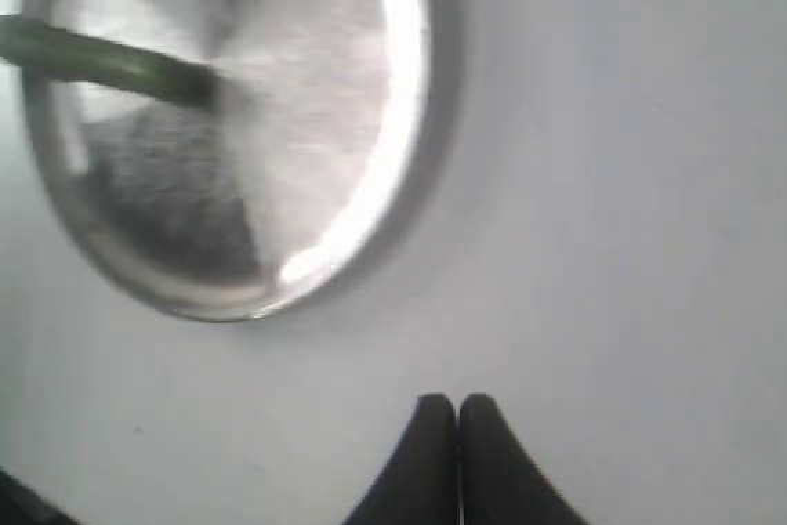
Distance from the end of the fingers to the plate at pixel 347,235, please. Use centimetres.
About 20.7 centimeters.
